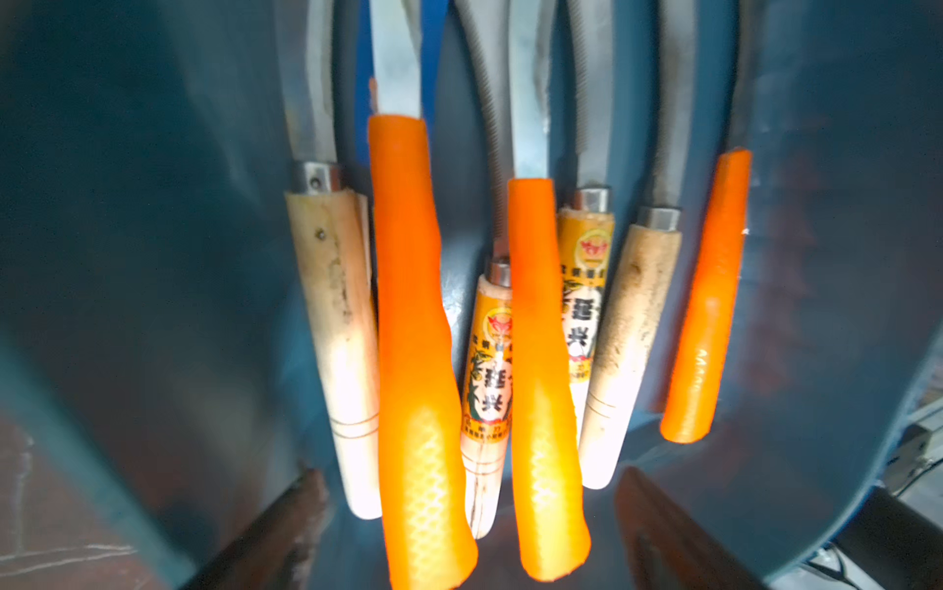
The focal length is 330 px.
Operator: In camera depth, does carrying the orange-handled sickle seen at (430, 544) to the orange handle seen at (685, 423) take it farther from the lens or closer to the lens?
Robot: farther
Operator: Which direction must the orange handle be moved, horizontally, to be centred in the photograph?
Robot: left
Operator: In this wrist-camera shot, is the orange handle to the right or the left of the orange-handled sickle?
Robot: right
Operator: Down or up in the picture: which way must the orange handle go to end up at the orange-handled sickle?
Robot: down
